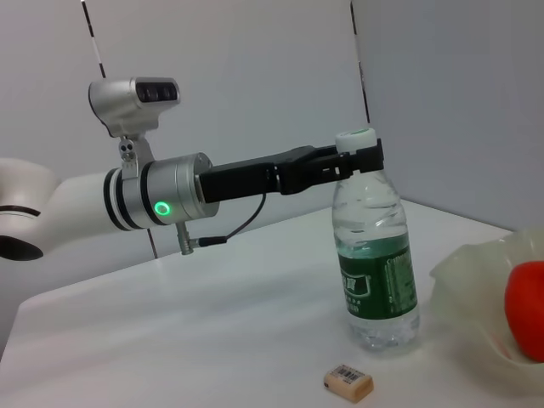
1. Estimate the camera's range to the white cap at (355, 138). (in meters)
About 0.388m.
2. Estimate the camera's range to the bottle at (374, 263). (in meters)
About 0.403m.
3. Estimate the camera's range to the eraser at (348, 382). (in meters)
About 0.380m.
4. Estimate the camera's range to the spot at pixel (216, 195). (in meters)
About 0.430m.
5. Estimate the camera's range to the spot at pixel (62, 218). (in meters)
About 0.461m.
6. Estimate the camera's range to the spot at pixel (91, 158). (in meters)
About 0.768m.
